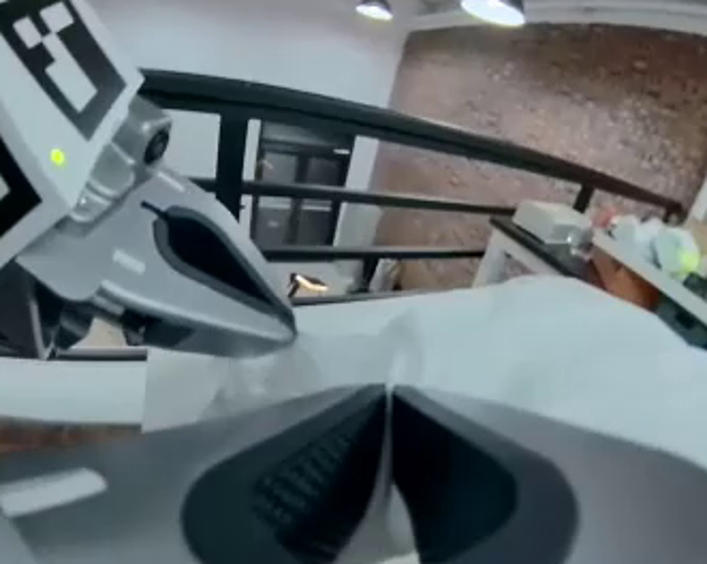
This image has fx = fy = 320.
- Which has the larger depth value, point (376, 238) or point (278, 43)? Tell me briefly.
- Looks like point (376, 238).
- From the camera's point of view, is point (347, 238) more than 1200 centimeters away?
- no
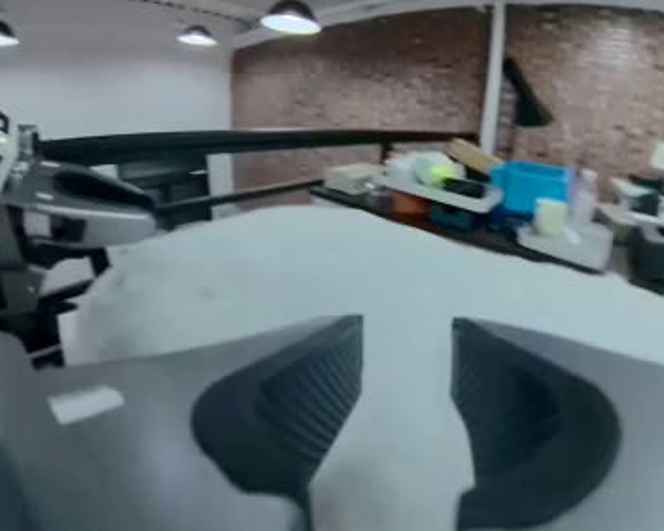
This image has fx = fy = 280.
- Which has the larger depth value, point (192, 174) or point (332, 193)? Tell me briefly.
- Looks like point (192, 174).
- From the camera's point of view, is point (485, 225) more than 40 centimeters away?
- yes
